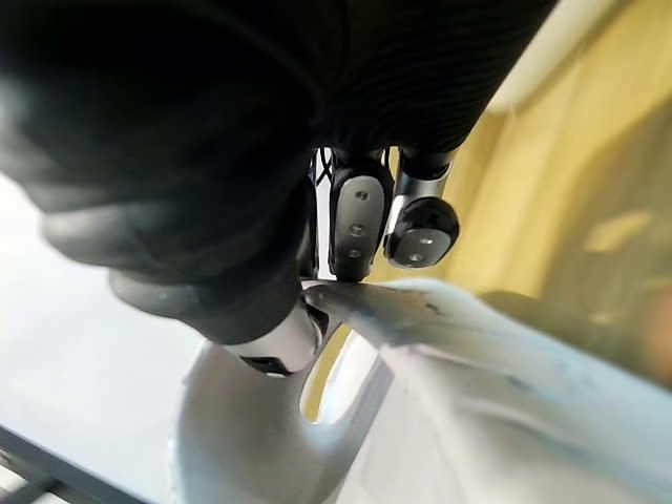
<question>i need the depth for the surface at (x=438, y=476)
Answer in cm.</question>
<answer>7.6 centimeters.</answer>
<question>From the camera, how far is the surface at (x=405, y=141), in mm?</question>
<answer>81 millimeters.</answer>
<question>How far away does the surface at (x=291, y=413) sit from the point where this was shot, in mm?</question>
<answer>150 millimeters.</answer>
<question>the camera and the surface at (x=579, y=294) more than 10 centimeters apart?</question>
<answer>Yes.</answer>
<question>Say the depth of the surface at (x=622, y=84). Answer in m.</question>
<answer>0.142 meters.</answer>
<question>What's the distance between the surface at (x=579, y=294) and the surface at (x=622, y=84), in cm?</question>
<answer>9.7 centimeters.</answer>
